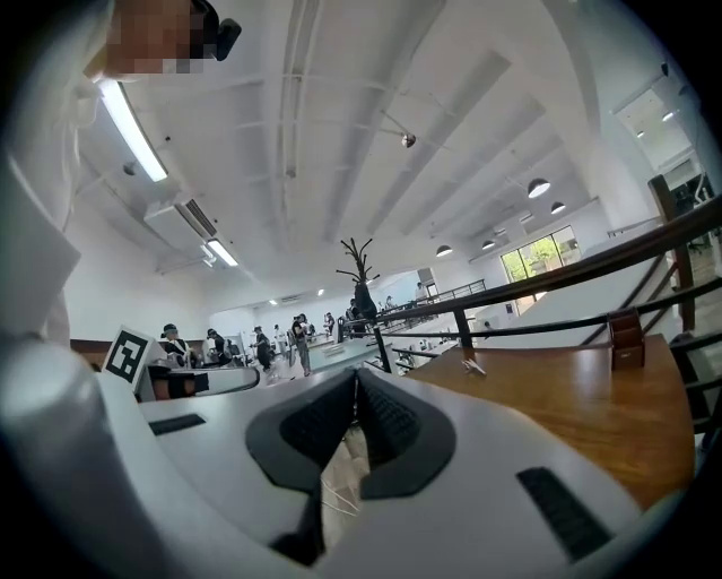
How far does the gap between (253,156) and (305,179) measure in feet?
3.481

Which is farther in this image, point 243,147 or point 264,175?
point 264,175

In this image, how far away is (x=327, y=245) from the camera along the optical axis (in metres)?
5.411

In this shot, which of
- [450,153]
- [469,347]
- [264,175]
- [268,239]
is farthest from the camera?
[268,239]

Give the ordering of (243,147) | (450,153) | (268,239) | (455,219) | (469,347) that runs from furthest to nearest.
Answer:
(455,219) > (268,239) > (450,153) > (243,147) > (469,347)

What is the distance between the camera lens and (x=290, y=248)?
4.774 metres

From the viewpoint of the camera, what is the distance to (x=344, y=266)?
552.0 cm

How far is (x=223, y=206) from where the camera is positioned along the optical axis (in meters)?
2.591

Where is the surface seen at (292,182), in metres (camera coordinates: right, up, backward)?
(-1.202, 1.862, -2.582)

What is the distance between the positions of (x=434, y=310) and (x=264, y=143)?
121.18 inches

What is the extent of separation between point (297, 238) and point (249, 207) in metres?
1.831

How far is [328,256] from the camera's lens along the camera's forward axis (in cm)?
538.9

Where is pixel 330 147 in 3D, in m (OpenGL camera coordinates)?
(-0.512, 2.380, -2.363)

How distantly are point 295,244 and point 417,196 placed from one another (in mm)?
3769

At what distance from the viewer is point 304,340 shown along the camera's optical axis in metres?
3.962

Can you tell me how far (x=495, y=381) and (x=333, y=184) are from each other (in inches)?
153.35

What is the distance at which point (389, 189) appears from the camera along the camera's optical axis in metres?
3.881

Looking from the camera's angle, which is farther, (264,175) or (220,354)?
(220,354)

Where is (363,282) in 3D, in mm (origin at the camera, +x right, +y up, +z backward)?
(18, 60, -1398)

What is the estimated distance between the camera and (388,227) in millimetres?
5569

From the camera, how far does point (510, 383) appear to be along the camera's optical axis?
1.369 ft

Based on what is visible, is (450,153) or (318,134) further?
(450,153)

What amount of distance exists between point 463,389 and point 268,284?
5213 mm
